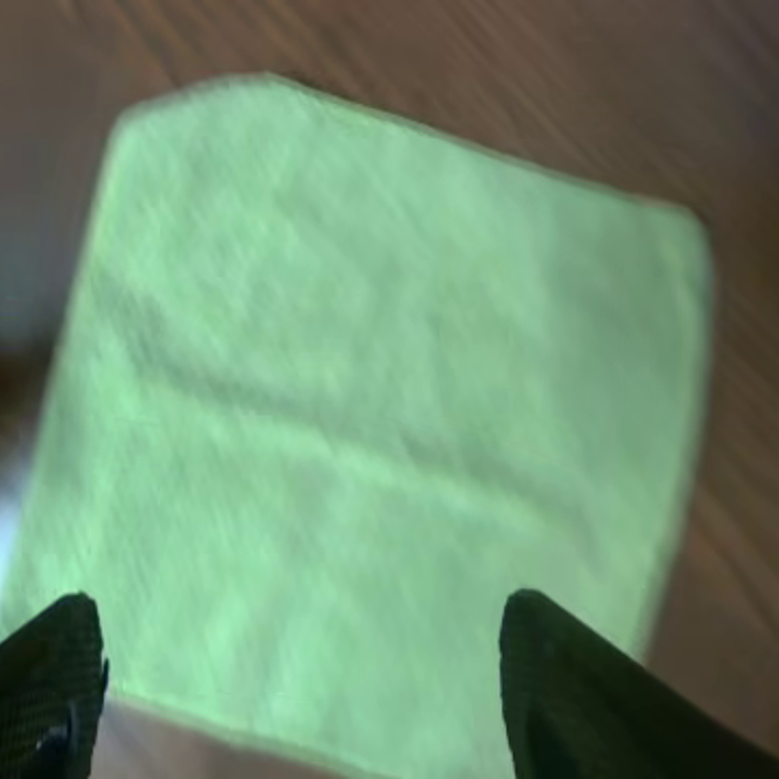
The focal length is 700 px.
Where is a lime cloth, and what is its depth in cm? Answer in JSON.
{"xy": [368, 433], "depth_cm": 33.6}
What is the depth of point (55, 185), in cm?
32.6
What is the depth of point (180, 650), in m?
0.346
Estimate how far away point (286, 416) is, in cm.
33.5
